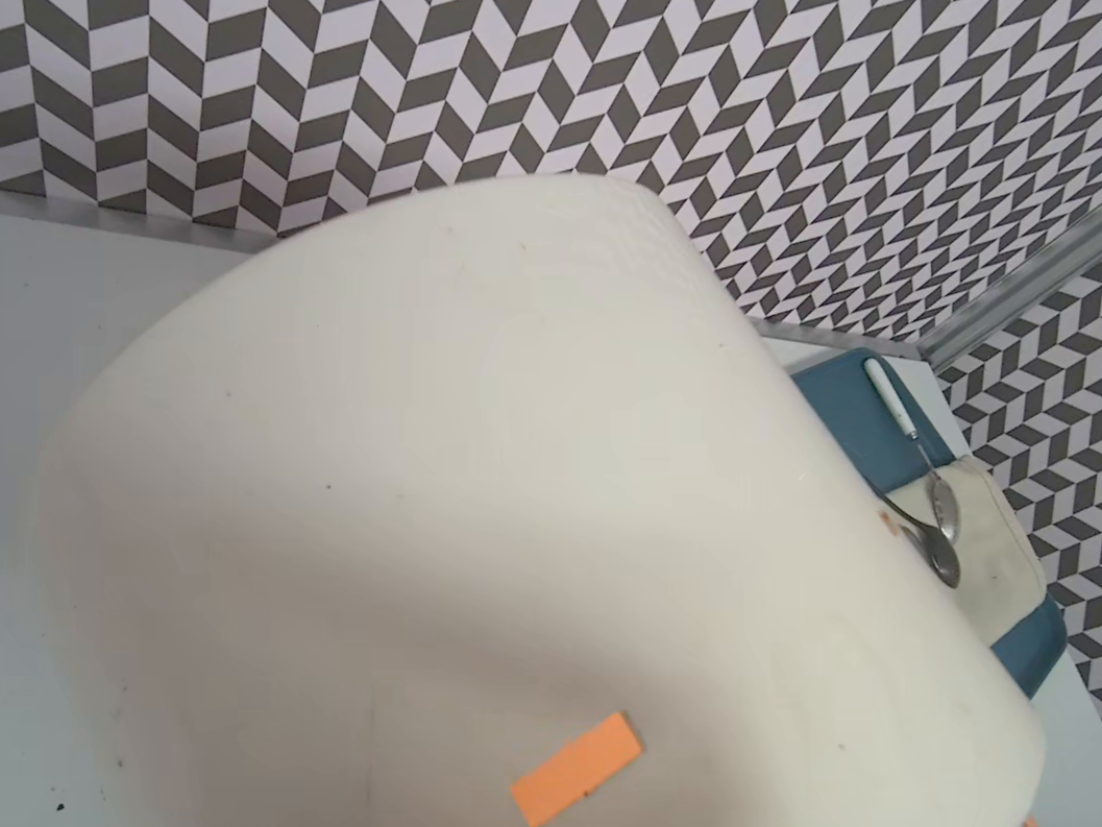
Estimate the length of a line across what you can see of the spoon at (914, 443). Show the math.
Actual size: about 17.0 cm
Edge pixels: (875, 359), (957, 536)
Size in pixels = sqrt((957 - 875)^2 + (536 - 359)^2) = 195 px
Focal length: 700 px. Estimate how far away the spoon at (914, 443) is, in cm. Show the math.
Distance from the camera = focal length * actual size / size in pixels = 700 * 17.0 / 195 = 61.0 cm
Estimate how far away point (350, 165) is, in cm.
43.7
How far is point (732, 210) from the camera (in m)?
0.543
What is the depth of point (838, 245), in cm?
60.4
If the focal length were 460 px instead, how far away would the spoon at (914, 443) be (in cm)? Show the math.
Distance from the camera = focal length * actual size / size in pixels = 460 * 17.0 / 195 = 40.1 cm
